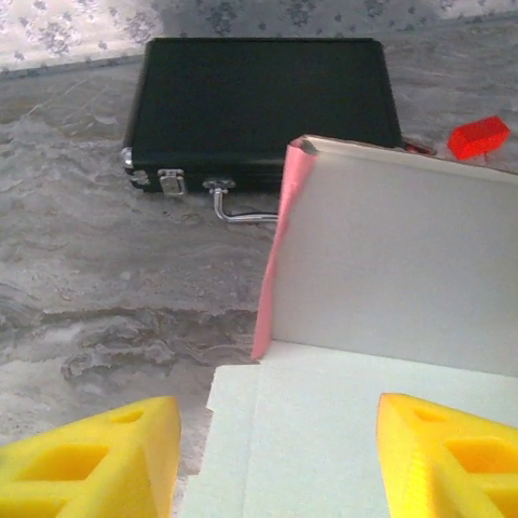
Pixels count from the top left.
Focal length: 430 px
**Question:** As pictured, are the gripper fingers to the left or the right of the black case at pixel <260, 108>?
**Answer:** right

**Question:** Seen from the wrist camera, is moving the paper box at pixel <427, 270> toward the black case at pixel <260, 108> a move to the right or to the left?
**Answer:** left

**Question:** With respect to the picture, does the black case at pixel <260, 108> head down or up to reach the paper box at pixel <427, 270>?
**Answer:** down

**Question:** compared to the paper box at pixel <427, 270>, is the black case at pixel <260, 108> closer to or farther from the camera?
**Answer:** farther

